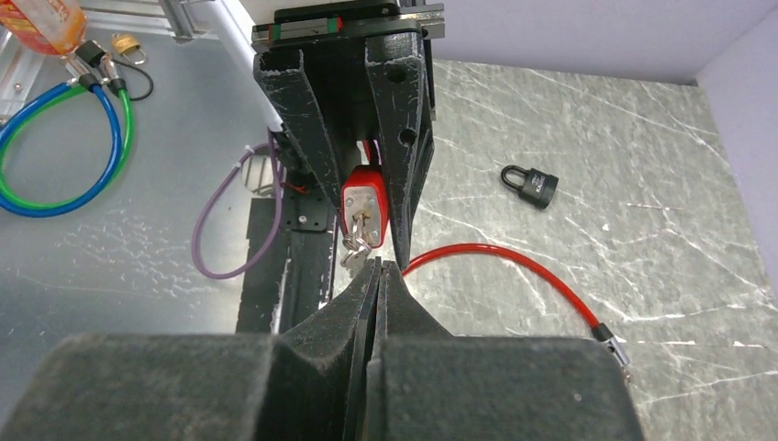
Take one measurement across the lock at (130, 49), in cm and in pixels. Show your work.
Real size ≈ 6.7 cm
Opposite edges: (115, 34), (143, 62)
Size in pixels = √((143 - 115)² + (62 - 34)²) = 40 px
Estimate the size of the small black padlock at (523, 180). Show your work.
Real size ≈ 8.9 cm
Opposite edges: (502, 170), (552, 195)
Size in pixels = √((552 - 502)² + (195 - 170)²) = 56 px
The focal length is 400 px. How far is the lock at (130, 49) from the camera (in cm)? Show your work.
Depth = focal length × real size / size in pixels = 400 × 6.7 / 40 = 67.0 cm
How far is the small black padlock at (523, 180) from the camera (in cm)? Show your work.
Depth = focal length × real size / size in pixels = 400 × 8.9 / 56 = 63.6 cm
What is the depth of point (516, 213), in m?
0.643
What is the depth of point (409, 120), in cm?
17.3
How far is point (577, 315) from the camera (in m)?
0.588
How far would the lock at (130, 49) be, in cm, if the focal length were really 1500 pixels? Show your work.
Depth = focal length × real size / size in pixels = 1500 × 6.7 / 40 = 251.2 cm
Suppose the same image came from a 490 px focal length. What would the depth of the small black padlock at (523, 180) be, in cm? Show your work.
Depth = focal length × real size / size in pixels = 490 × 8.9 / 56 = 77.9 cm
